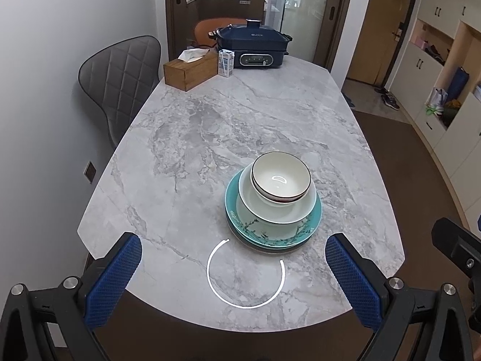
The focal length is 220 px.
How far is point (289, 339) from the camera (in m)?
0.92
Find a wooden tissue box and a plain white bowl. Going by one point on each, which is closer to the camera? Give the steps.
Wooden tissue box: at (184, 75), depth ≈ 75.2 cm
Plain white bowl: at (281, 177), depth ≈ 43.5 cm
Depths: 43.5 < 75.2
Answer: plain white bowl
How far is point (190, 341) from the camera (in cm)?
89.0
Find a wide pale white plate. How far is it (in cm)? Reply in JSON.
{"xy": [277, 213], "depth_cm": 40.2}
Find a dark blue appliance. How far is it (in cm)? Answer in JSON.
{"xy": [257, 45], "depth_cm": 86.5}
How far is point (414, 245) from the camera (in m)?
1.23
